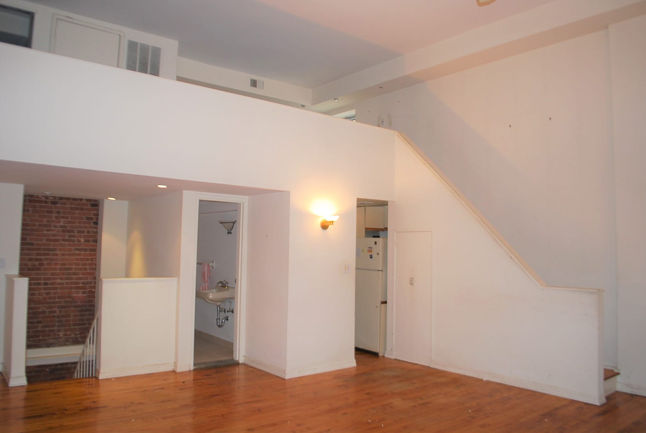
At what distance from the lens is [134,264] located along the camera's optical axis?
7.20 metres

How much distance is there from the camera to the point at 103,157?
432cm

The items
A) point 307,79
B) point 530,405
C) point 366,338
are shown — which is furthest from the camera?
point 307,79

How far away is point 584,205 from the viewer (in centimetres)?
577

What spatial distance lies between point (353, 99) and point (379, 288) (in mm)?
4031

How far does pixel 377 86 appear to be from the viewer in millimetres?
8191

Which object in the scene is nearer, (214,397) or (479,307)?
(214,397)

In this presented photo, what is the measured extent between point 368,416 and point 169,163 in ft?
10.2

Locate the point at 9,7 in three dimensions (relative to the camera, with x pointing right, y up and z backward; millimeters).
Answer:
(-4041, 2690, -6001)

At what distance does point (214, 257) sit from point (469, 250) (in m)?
3.96

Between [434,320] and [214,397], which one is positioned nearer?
[214,397]

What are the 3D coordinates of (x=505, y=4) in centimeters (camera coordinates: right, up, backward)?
(230, 267, -586)

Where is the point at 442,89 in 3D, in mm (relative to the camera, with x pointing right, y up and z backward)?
(1937, 2066, -7550)

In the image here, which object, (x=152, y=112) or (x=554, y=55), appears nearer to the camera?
(x=152, y=112)

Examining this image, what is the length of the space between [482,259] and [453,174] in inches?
80.5

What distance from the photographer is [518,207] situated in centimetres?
640

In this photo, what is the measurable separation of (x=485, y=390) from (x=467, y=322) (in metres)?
0.89

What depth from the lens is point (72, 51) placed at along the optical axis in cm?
643

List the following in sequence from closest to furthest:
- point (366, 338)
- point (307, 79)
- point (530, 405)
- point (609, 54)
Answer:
1. point (530, 405)
2. point (609, 54)
3. point (366, 338)
4. point (307, 79)

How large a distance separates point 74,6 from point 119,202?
2886 millimetres

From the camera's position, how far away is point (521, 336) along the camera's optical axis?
17.1ft

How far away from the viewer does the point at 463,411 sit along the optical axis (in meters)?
4.41

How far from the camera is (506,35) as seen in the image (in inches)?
244
